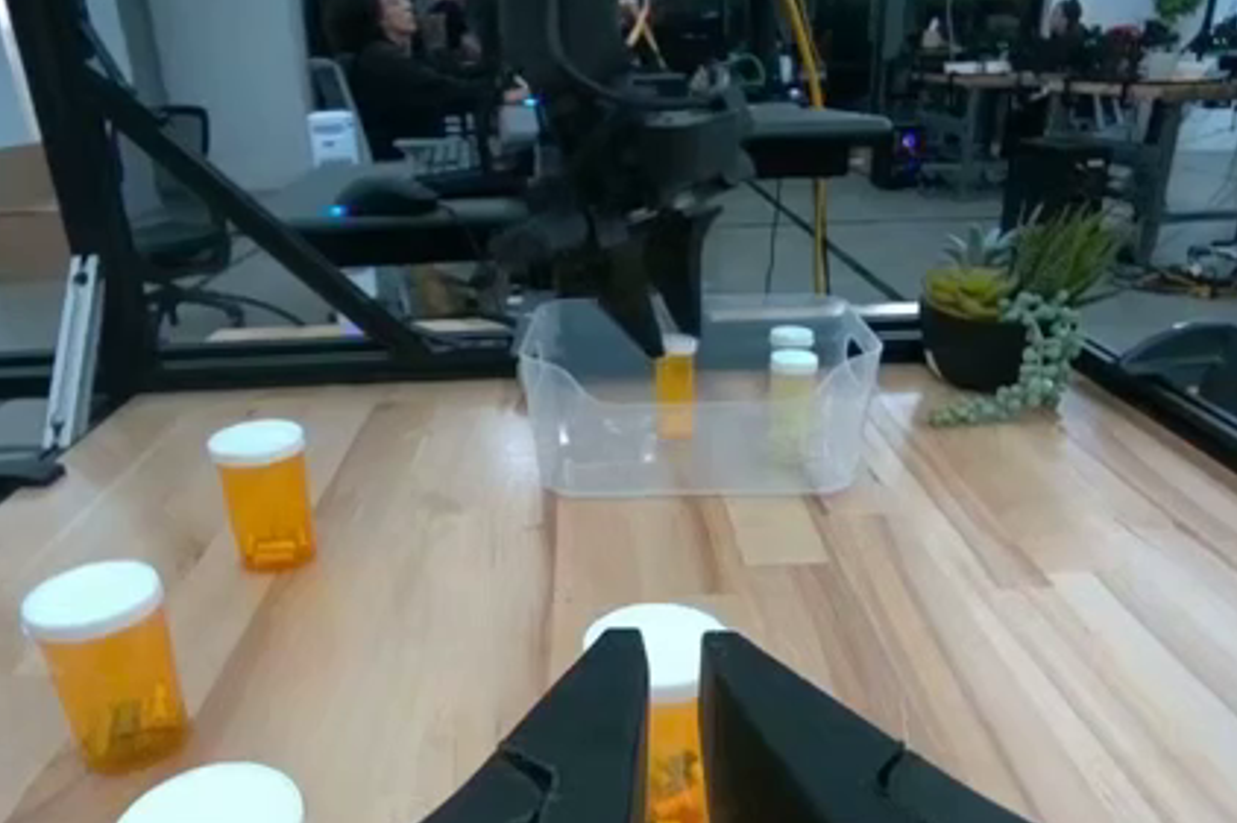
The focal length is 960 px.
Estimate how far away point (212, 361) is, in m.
0.74
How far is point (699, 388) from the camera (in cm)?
63.8
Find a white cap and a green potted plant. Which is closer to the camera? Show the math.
White cap: pixel (218, 818), depth ~ 22.2 cm
Green potted plant: pixel (1062, 250), depth ~ 63.2 cm
Depths: 22.2 < 63.2
Closer to the camera: white cap
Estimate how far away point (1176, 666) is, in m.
0.38
